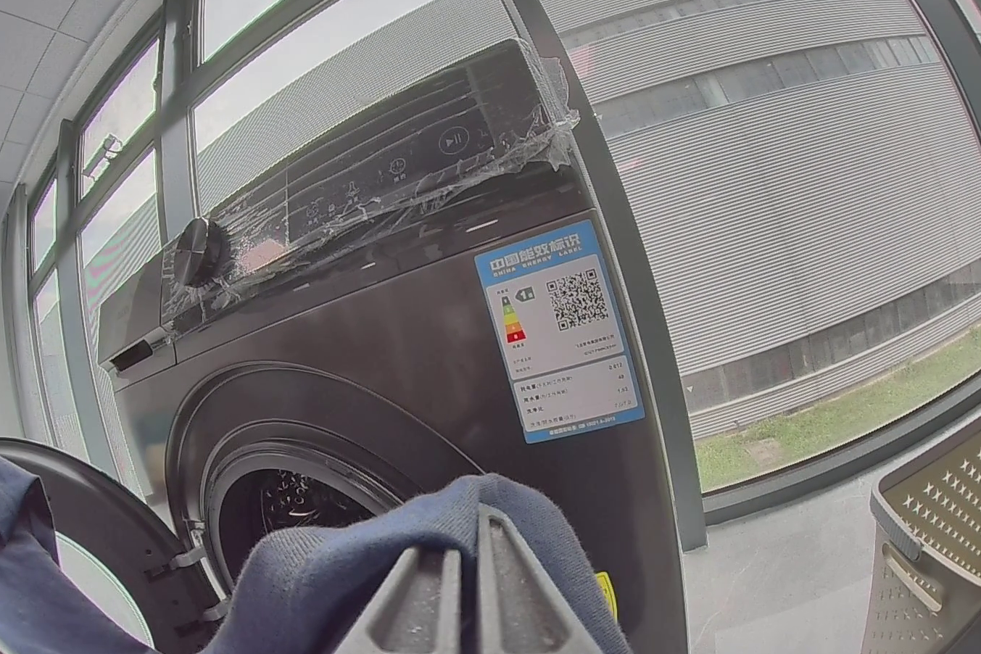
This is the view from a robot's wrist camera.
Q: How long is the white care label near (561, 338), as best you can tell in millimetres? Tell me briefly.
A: Maybe 109 mm.
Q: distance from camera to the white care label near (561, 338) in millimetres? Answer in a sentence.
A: That's 198 mm.
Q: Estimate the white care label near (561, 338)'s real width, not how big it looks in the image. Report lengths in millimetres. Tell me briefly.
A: Maybe 66 mm.
